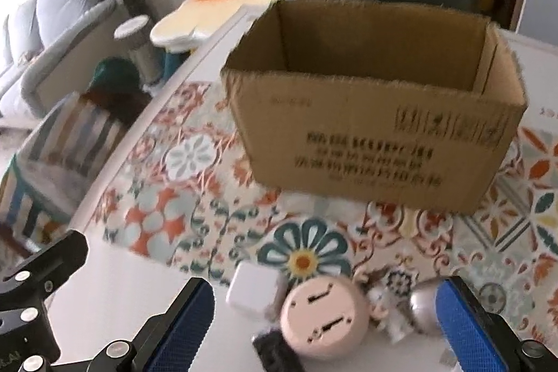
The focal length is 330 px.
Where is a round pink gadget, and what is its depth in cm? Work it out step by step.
Location: (324, 314)
Edge pixels: (280, 317), (368, 317)
Span in the image = 368 − 280 = 88 px
Actual span ≈ 6.9 cm
Depth = focal length × actual span / span in the image = 330 × 6.9 / 88 = 25.9 cm
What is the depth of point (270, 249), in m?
0.32
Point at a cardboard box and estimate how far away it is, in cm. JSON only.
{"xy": [369, 100], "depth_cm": 22.1}
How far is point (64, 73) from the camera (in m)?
1.26
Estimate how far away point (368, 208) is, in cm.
33.3
